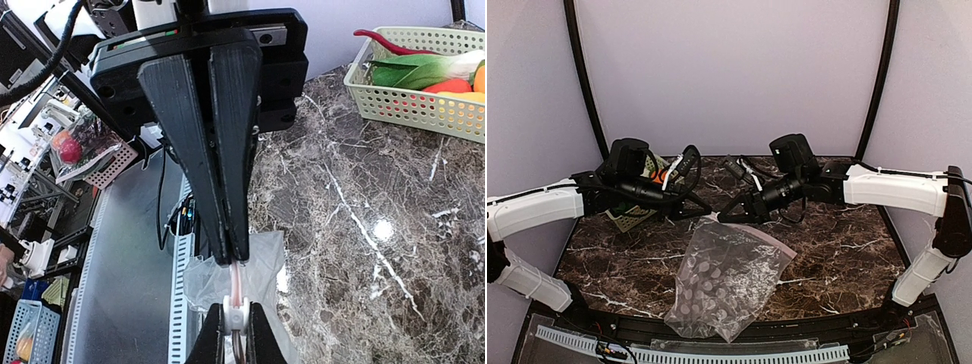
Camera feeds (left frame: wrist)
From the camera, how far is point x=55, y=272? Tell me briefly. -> Point x=55, y=272 has a depth from the camera of 0.689 m.
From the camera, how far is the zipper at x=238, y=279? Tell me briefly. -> The zipper at x=238, y=279 has a depth from the camera of 0.096 m.
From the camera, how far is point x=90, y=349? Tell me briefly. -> Point x=90, y=349 has a depth from the camera of 0.438 m.
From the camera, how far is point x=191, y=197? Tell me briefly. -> Point x=191, y=197 has a depth from the camera of 0.546 m.
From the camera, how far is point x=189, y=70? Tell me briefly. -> Point x=189, y=70 has a depth from the camera of 0.087 m.
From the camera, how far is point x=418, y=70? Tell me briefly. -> Point x=418, y=70 has a depth from the camera of 0.315 m.
